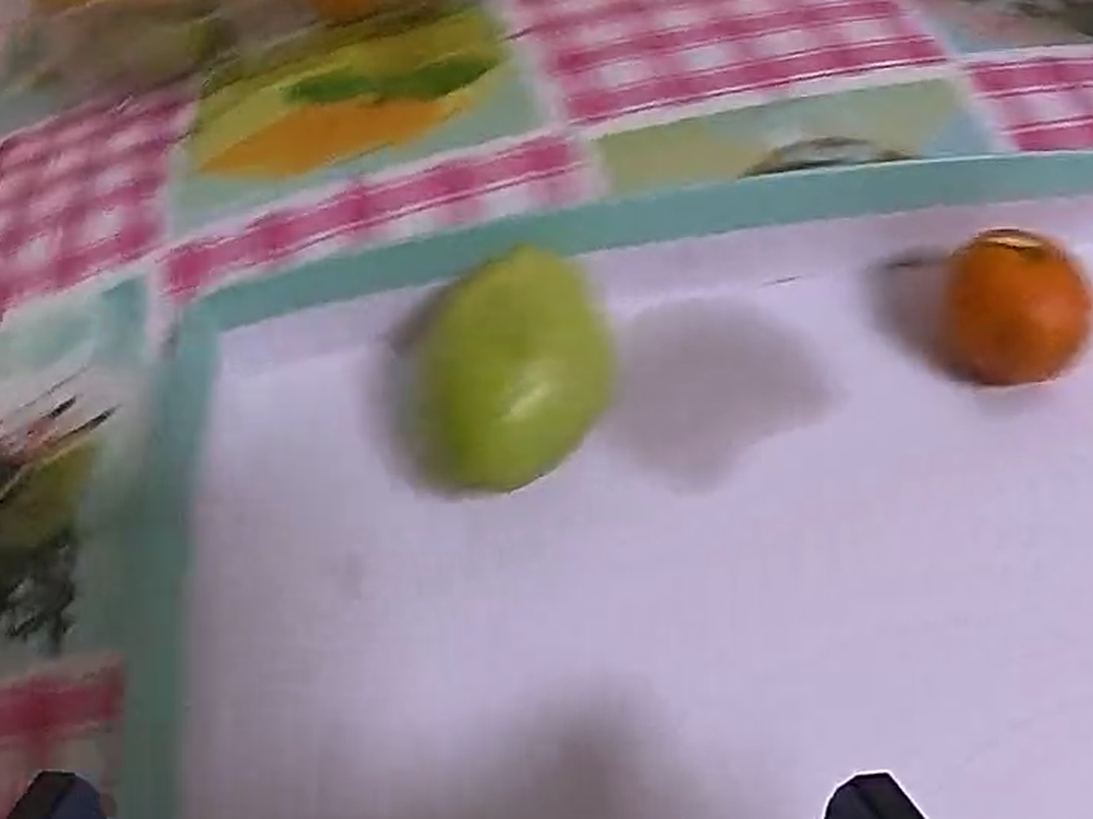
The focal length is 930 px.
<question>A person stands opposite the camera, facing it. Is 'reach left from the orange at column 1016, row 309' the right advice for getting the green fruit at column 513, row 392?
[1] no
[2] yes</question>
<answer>1</answer>
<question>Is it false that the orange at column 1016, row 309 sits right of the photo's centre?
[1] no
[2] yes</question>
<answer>1</answer>
